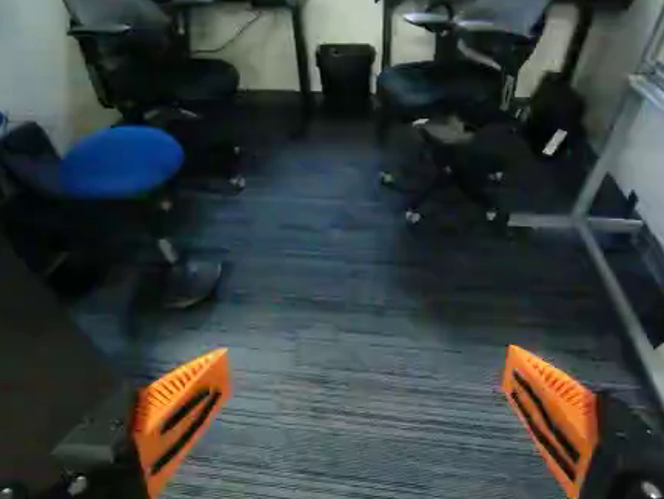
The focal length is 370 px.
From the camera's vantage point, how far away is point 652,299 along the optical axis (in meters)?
1.261

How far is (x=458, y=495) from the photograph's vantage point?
33.61 inches

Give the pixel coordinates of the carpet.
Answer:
[313, 459]

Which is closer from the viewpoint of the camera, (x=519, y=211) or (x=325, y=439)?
(x=325, y=439)

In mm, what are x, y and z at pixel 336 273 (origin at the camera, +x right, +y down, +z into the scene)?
(21, 98, 1469)

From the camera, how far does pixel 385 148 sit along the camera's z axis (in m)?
2.204

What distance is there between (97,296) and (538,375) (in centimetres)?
162.4

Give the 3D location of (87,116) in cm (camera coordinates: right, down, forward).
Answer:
(-140.1, -76.1, 225.9)

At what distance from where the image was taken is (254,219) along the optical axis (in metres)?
1.766

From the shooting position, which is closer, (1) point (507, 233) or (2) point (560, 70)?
(1) point (507, 233)

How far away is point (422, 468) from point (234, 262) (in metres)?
1.038

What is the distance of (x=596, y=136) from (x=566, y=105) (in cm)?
23.8

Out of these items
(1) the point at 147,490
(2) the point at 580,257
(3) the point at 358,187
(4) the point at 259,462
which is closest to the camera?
(1) the point at 147,490

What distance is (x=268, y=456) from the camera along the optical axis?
967 millimetres

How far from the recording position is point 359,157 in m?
2.141

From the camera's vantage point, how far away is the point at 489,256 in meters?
1.468

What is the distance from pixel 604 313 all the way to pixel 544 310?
0.209m

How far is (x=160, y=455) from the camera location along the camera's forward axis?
131 millimetres
